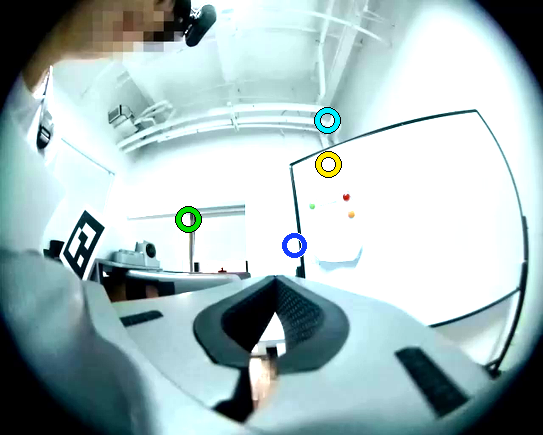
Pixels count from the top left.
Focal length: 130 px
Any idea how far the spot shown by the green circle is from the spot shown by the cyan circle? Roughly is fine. The distance is about 8 feet.
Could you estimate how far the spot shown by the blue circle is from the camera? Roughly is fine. Its depth is about 5 feet.
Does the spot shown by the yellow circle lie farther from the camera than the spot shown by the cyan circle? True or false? false
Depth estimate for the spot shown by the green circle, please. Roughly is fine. It's 5 feet away.
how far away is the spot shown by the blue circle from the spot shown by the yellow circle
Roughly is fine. The distance is about 3 feet.
